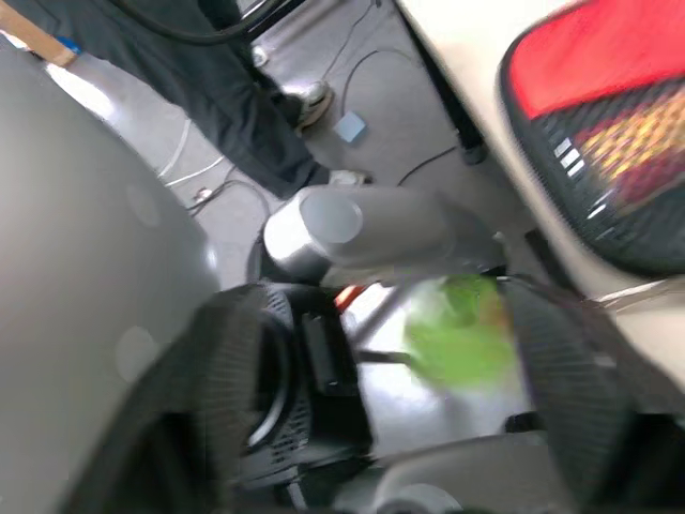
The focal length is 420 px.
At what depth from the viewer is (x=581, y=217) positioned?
0.17 m

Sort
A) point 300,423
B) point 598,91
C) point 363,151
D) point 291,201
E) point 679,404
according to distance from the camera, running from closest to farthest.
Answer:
point 679,404 → point 598,91 → point 300,423 → point 291,201 → point 363,151

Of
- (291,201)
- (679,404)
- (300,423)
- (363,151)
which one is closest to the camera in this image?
(679,404)

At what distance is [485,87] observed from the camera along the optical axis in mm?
219

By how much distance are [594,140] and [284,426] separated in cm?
22.2

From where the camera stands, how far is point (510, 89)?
202 millimetres

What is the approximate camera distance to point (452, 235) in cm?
45.5

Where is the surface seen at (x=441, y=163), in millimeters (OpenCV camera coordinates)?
(251, -227, 1017)

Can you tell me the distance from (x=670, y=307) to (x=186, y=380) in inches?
7.20

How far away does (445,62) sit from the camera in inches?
9.26

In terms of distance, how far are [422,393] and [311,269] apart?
2.127 feet

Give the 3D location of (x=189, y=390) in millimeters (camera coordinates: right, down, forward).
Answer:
(-23, 20, 64)

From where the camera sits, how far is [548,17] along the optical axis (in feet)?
0.66

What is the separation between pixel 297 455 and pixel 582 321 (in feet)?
0.73

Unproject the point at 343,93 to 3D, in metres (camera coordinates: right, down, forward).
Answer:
(0.016, -0.457, 1.177)

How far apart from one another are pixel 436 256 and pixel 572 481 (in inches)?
14.73

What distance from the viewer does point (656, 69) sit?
17.2 cm

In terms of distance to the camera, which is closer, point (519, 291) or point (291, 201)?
point (519, 291)

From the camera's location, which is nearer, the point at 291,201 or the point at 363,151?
the point at 291,201

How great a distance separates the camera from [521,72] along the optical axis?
198mm

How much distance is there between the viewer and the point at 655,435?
61mm

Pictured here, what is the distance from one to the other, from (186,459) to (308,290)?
242 millimetres
